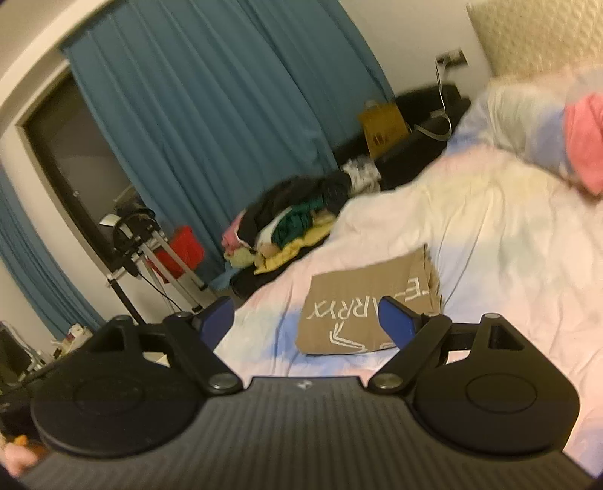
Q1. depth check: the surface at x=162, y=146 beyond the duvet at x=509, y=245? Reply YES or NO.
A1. YES.

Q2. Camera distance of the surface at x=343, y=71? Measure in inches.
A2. About 62.3 inches.

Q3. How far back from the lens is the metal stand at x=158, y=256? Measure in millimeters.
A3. About 1259 millimeters.

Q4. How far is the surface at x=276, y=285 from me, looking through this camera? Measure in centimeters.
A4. About 70.2 centimeters.

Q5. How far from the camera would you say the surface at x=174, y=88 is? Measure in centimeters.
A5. About 141.1 centimeters.

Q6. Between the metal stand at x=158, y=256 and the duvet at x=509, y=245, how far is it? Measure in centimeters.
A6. About 139.3 centimeters.

